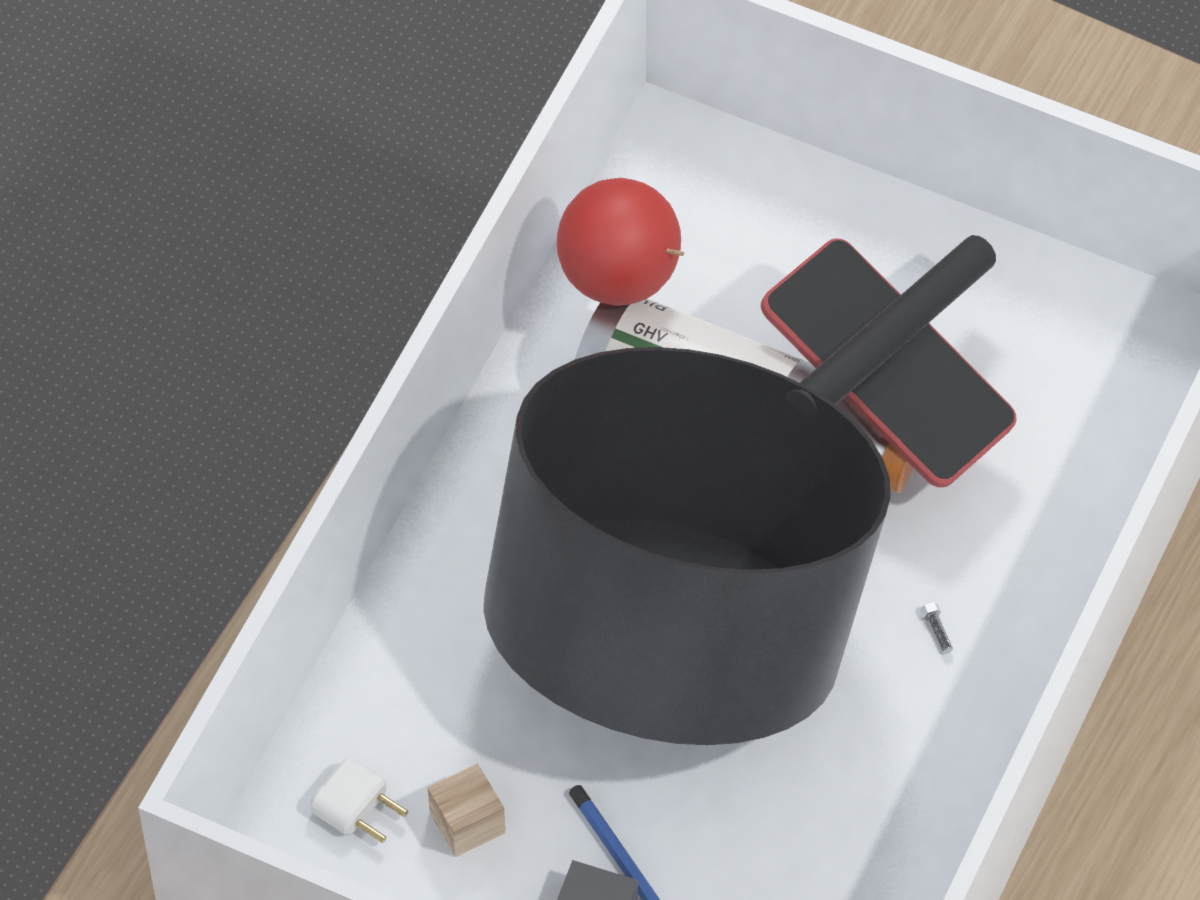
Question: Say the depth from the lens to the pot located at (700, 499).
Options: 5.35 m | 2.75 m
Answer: 2.75 m

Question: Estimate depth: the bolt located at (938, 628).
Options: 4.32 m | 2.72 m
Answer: 2.72 m

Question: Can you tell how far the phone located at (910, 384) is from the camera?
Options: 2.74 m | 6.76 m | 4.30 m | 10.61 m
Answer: 2.74 m

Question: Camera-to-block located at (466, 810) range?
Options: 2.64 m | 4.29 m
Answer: 2.64 m

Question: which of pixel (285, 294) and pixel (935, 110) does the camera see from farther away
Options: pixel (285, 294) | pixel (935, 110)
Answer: pixel (285, 294)

